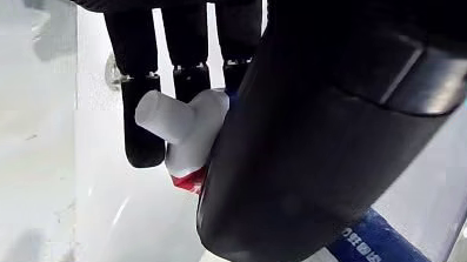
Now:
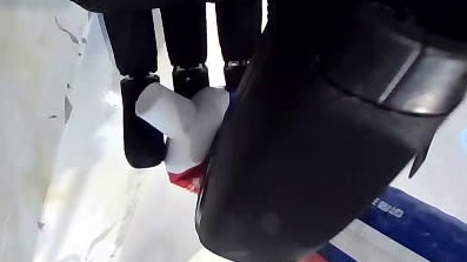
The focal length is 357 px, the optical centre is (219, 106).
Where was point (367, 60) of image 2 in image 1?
on the gripper
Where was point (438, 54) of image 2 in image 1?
on the gripper
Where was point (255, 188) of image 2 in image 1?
on the gripper
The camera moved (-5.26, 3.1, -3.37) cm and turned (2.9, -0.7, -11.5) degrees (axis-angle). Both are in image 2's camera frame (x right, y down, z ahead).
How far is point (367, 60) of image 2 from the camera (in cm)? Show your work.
In image 1: it moves with the camera, so can't triangulate
Estimated depth ≈ 4.8 cm
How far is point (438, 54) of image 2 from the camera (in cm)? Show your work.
In image 1: it moves with the camera, so can't triangulate
Estimated depth ≈ 4.5 cm
